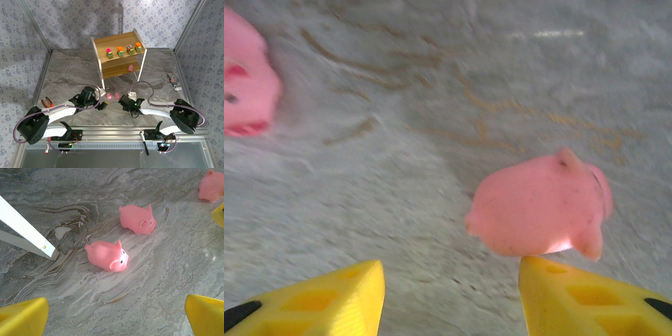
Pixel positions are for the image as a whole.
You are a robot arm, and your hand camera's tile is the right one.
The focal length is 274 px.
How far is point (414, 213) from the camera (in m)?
0.109
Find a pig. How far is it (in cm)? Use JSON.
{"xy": [539, 206], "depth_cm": 8.3}
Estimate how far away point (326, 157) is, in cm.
11.2
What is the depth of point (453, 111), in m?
0.109
